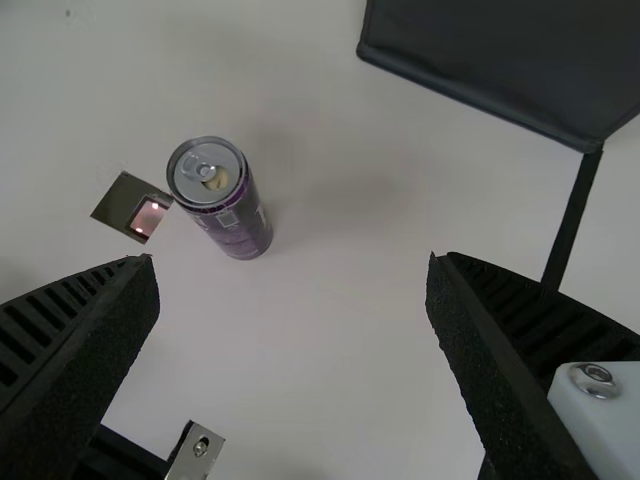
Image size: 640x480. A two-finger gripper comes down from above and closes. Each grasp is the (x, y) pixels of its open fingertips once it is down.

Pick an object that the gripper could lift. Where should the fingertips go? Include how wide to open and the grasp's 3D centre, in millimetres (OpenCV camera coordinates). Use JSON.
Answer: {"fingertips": [[171, 216], [262, 164]], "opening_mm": 78, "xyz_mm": [-77, -37, 294]}

